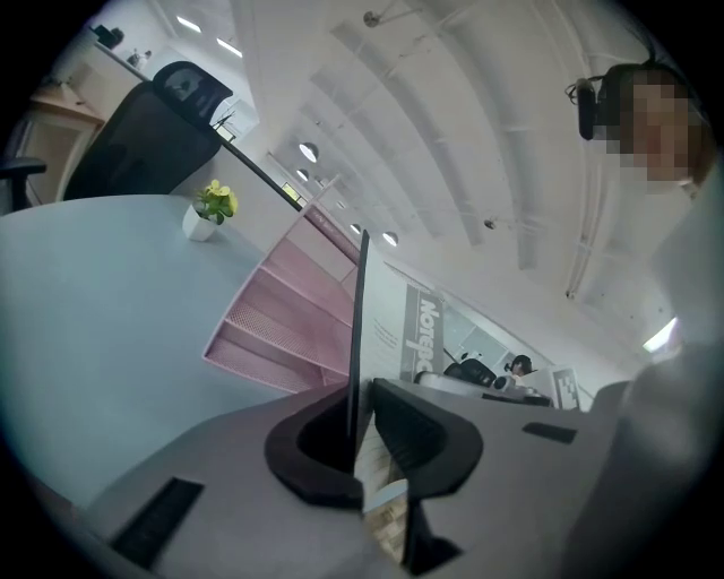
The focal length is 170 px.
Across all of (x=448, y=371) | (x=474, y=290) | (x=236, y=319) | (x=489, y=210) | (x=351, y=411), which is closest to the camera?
(x=351, y=411)

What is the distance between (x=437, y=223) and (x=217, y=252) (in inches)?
179.35

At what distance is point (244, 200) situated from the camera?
542 mm

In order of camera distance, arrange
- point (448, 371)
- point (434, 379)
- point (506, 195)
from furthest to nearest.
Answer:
point (506, 195) → point (448, 371) → point (434, 379)

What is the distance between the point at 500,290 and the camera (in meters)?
2.995

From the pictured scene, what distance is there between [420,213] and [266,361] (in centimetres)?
471.2

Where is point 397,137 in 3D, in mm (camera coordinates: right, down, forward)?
(641, -3016, 2617)

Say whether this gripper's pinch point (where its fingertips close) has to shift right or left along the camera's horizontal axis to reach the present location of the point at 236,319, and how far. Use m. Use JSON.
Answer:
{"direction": "left", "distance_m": 0.156}

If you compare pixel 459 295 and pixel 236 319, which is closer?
pixel 236 319

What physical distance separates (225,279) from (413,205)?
4.568 meters

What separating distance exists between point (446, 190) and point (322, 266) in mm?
3703

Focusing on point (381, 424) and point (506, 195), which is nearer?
point (381, 424)

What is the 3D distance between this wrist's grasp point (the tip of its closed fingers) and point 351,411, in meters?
0.033

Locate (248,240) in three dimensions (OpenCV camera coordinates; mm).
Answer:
(-485, -217, 617)

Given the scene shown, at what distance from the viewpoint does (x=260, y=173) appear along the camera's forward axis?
528 mm

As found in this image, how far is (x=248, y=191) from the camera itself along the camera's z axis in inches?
20.93

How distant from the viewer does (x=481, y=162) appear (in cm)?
201.3

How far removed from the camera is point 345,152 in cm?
360.4

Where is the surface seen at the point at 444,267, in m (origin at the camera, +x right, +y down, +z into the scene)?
(2.007, -0.623, 4.068)

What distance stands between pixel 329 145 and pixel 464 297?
4996mm

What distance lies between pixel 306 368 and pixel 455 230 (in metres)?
4.471

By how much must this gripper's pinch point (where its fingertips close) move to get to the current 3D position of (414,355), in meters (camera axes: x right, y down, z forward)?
(0.037, 0.004, 0.035)

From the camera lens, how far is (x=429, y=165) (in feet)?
9.110

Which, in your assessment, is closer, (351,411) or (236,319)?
(351,411)

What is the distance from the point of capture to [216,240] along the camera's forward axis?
0.407 m

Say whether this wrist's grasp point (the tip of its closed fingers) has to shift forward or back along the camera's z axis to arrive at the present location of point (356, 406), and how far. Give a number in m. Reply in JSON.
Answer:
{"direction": "back", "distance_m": 0.021}

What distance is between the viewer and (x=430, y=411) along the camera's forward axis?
0.063m
